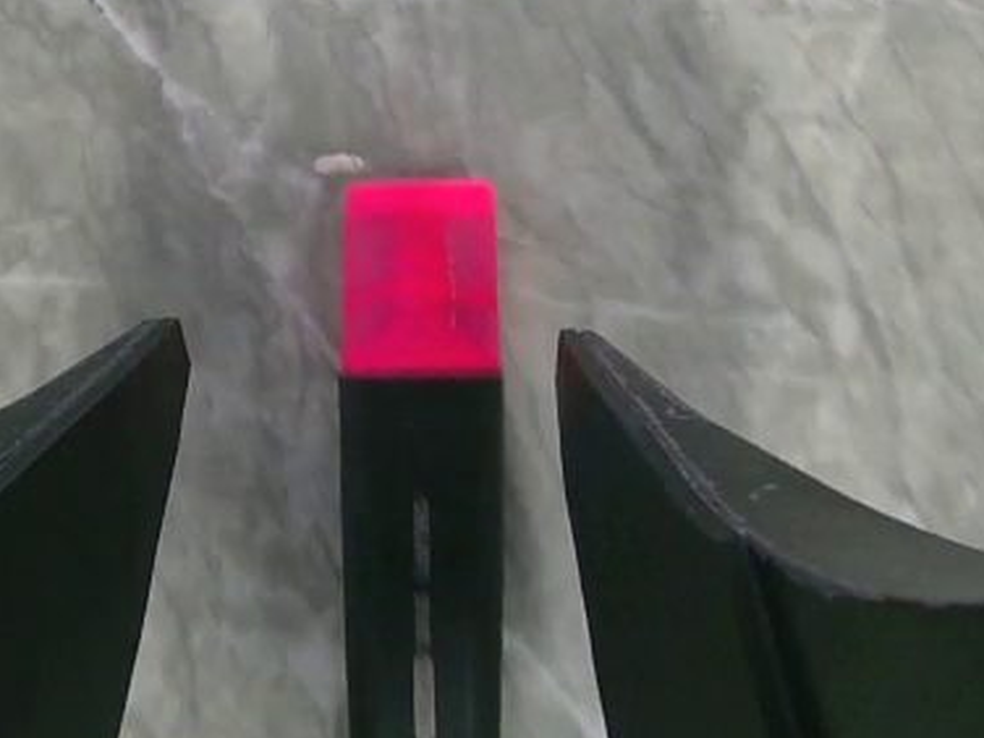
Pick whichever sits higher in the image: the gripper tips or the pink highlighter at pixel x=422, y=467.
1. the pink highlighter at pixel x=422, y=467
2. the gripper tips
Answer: 2. the gripper tips
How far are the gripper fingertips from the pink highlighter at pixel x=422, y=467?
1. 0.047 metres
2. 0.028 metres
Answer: 2. 0.028 metres
